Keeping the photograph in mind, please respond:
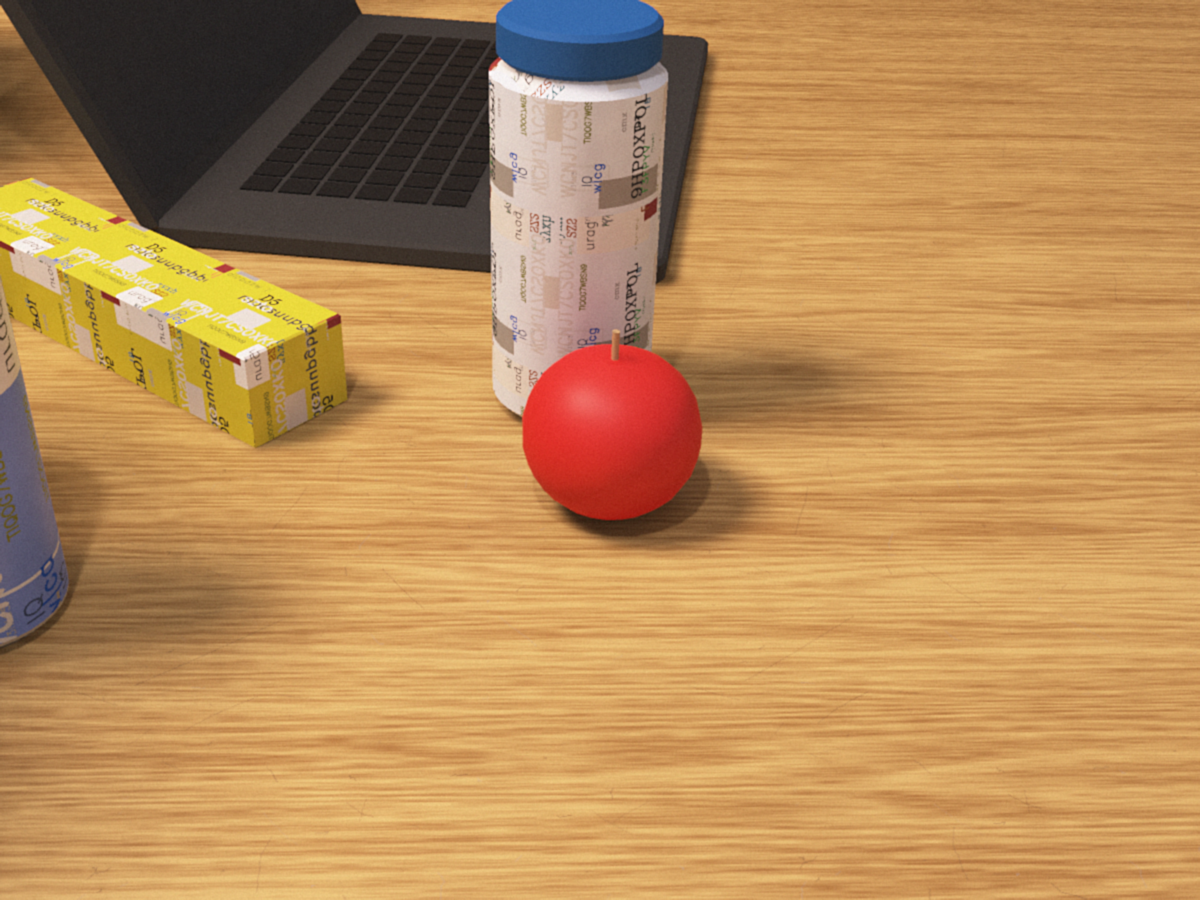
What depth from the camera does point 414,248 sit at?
2.045 feet

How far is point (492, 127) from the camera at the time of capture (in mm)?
469

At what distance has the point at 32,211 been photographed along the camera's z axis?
0.58 meters

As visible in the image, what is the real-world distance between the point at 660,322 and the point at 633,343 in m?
0.09

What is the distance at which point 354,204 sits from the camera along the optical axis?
658mm

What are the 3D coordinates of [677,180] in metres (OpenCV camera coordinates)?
(0.039, -0.136, 0.696)

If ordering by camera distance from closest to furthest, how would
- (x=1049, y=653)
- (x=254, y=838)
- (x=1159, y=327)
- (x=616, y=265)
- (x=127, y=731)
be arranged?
(x=254, y=838) < (x=127, y=731) < (x=1049, y=653) < (x=616, y=265) < (x=1159, y=327)

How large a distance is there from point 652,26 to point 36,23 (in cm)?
30.0

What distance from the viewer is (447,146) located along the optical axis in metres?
0.72

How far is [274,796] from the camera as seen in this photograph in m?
0.36

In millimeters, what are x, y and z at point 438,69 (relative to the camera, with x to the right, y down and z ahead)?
(-97, -229, 829)

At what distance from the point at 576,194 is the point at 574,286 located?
0.03m

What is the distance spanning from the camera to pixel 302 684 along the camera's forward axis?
398mm

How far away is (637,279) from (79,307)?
0.22m

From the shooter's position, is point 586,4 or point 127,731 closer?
point 127,731

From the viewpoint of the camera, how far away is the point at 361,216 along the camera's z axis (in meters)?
0.65

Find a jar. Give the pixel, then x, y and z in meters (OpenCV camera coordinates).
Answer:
[573,182], at (-0.009, -0.089, 0.457)

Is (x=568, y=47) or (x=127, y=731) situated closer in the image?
(x=127, y=731)
